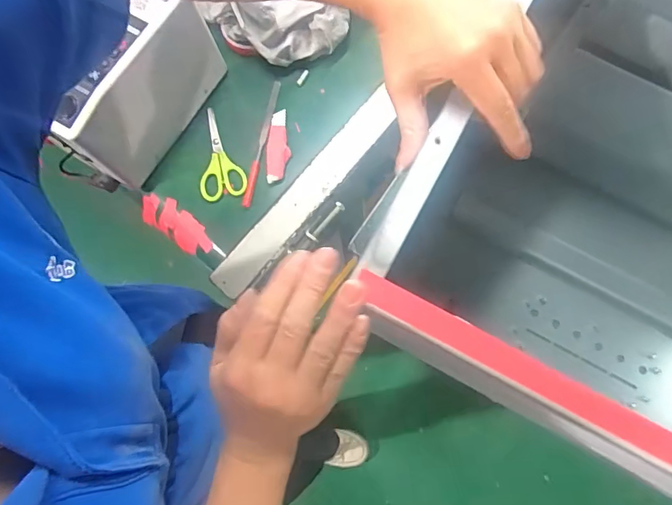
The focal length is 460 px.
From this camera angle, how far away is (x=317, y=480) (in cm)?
127.4

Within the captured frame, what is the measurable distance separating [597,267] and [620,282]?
0.033 m

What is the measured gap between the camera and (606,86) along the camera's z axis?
421mm

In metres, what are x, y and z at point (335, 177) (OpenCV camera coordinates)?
(-0.001, -0.096, 0.584)

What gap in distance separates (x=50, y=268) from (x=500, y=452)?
1261mm

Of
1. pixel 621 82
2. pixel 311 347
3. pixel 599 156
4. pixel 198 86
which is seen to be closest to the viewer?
pixel 311 347

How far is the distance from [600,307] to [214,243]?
0.474 meters

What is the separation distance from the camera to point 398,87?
0.274m

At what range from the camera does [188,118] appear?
2.015 feet

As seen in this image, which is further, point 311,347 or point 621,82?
point 621,82

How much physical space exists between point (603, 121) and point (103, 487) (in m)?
0.518

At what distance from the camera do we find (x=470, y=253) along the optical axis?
549 mm

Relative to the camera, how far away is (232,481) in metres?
0.290

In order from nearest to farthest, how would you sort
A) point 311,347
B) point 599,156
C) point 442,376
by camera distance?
point 311,347 < point 599,156 < point 442,376

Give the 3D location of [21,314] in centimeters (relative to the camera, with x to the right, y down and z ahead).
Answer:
(-15.2, 3.0, 22.7)

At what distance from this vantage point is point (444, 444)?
1284 millimetres

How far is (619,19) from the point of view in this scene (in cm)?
39.0

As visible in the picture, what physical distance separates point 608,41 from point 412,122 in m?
0.281

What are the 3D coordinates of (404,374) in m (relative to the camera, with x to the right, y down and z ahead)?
(0.190, 0.334, 1.267)

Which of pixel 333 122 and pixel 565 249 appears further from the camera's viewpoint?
pixel 333 122

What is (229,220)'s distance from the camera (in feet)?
1.906

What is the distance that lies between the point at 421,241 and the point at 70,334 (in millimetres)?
392

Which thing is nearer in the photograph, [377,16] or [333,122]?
[377,16]
